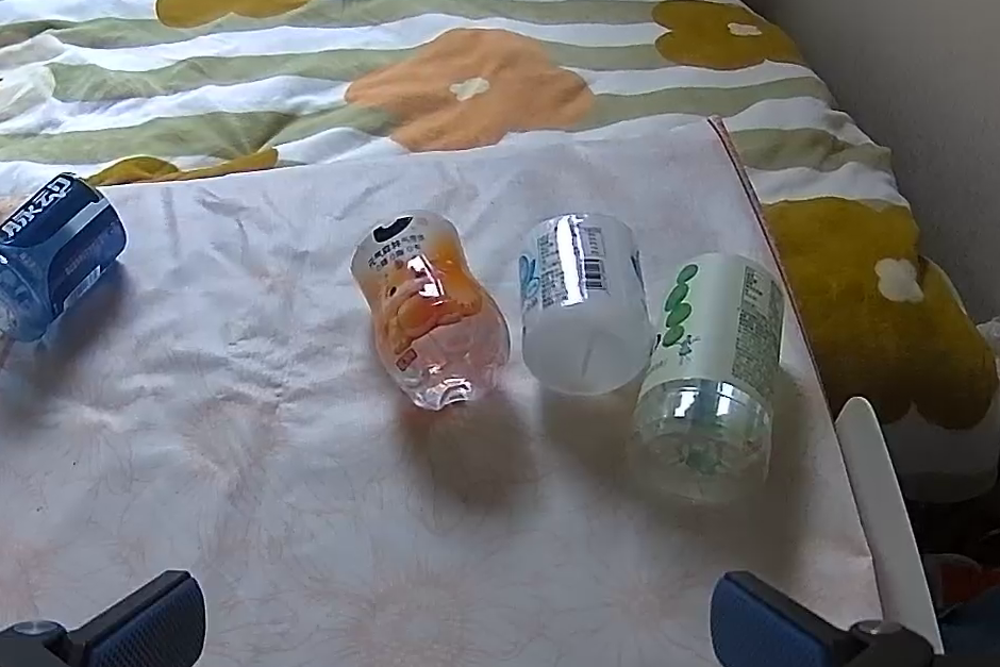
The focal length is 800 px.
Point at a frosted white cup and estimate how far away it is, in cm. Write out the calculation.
Location: (579, 267)
Edge pixels: (581, 214), (590, 394)
Span in the image = sqrt((590 - 581)**2 + (394 - 214)**2) = 180 px
Physical span ~ 8.8 cm
Depth = focal length * physical span / span in the image = 800 * 8.8 / 180 = 39.1 cm
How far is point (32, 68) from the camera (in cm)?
96.3
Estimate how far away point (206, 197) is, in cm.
48.7
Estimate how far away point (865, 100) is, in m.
1.005
